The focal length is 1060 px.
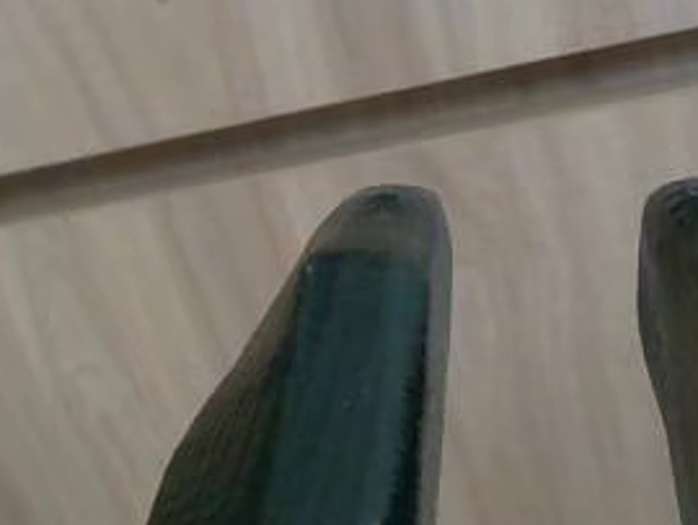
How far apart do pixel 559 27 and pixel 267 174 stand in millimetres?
128

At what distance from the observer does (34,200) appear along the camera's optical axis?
44.1 cm

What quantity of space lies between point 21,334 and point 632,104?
27.8 cm

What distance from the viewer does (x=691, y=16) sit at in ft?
1.196

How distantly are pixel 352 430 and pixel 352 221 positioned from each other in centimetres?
2.6

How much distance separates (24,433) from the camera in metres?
0.512

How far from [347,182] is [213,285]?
0.078 metres

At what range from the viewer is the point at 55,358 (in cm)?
48.4

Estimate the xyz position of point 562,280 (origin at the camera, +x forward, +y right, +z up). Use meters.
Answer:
(0.437, 0.090, -0.007)

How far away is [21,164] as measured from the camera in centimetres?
42.5

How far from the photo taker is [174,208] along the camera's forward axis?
43.1cm

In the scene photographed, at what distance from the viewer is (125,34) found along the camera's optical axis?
0.387 m

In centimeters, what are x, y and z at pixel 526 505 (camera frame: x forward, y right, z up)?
(51.3, 8.6, -11.5)

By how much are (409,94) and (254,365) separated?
0.340 m

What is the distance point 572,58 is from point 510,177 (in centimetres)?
5.4

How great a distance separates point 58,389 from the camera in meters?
0.494

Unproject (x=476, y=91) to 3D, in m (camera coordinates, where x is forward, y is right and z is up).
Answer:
(0.397, 0.049, 0.066)

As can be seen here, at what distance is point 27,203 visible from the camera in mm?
442
